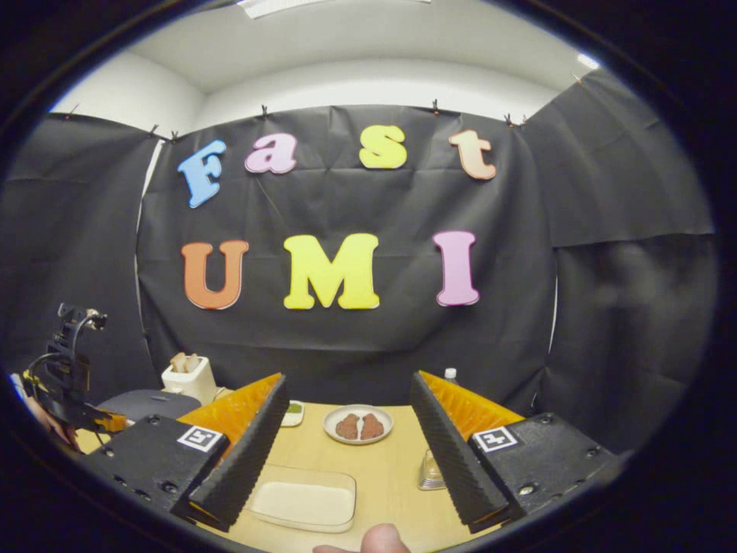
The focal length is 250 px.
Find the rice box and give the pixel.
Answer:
(302, 499)

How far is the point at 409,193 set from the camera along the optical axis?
3.064 feet

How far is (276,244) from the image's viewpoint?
896 millimetres

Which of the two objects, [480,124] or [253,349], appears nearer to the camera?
[253,349]

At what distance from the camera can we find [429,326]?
0.871 metres

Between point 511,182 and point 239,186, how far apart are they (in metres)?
1.188

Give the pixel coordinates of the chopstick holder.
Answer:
(431, 469)

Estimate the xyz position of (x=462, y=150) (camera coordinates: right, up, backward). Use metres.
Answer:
(0.448, 0.657, -0.946)

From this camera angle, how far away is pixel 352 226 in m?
0.925

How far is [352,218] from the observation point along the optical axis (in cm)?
92.4

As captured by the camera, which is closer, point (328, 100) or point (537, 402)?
point (537, 402)

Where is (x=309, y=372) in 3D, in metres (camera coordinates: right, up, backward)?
(-0.217, -0.412, -0.851)

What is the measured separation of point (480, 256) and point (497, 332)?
0.349 meters

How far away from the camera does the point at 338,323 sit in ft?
2.884

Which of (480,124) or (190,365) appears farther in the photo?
(480,124)

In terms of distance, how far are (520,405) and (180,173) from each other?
6.341 feet

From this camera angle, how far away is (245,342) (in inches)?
33.09

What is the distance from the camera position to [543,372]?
2.616ft

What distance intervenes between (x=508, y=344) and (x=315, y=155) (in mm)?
1197
